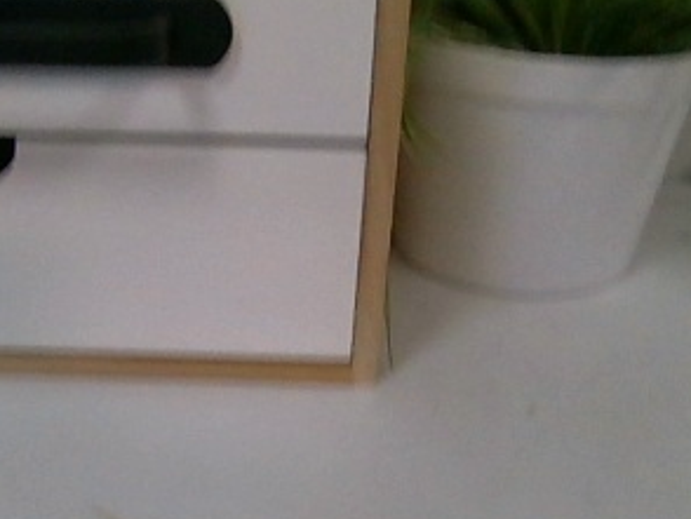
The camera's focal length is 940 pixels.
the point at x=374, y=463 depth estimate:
38.0 cm.
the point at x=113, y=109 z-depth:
36.3 cm.
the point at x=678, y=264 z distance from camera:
56.8 cm.
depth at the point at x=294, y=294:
40.5 cm.
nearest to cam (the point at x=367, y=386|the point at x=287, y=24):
The point at x=287, y=24.
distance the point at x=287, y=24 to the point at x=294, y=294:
11.3 cm.
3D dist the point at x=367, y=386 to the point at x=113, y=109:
16.7 cm.
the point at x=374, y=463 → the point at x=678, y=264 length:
27.3 cm.
